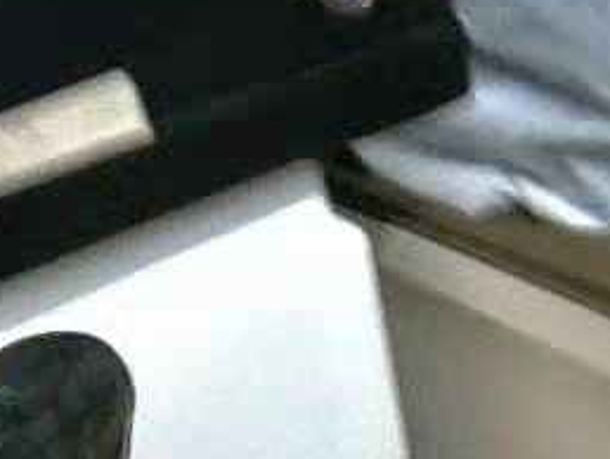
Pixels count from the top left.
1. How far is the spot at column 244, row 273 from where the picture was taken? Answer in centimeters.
35.7
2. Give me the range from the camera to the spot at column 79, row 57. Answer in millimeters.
315
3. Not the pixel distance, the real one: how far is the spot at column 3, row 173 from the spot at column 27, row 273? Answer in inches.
1.3
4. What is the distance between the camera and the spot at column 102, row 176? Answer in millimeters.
333
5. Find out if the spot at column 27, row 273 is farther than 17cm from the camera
yes
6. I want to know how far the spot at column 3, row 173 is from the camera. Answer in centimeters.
31.6
